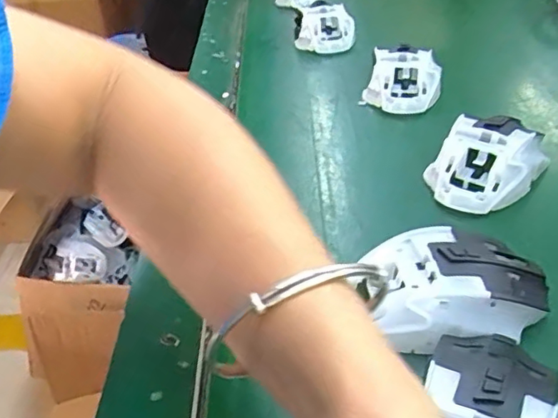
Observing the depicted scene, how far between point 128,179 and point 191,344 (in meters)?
0.119

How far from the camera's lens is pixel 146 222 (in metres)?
0.240

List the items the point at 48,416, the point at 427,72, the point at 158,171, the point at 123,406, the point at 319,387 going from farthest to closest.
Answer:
1. the point at 48,416
2. the point at 427,72
3. the point at 123,406
4. the point at 158,171
5. the point at 319,387

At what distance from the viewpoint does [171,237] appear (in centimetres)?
23.1

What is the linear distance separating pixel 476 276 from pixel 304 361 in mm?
173

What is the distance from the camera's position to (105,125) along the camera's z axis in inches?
9.60

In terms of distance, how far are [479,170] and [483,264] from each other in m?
0.119

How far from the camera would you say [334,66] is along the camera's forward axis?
2.030ft

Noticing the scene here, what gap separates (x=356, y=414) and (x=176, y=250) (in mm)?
108

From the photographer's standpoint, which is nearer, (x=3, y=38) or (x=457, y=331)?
(x=3, y=38)

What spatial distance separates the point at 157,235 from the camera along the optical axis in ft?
0.781

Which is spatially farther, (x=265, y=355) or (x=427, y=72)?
(x=427, y=72)

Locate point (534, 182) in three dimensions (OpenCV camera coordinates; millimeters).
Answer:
(185, -19, 426)

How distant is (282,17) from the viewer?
0.745 meters

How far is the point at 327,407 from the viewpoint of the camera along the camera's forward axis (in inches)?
6.31

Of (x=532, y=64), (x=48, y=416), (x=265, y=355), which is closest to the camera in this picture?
(x=265, y=355)

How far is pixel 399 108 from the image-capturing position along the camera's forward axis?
517 millimetres

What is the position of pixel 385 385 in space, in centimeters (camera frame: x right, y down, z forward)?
(2.9, 4.8, 15.6)

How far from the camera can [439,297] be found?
30.5 cm

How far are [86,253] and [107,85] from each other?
0.657 meters

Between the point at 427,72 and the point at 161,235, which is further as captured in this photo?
the point at 427,72

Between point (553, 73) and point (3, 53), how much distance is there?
1.764 ft

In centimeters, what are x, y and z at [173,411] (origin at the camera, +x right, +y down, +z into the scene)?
(-5.3, 10.3, 28.7)
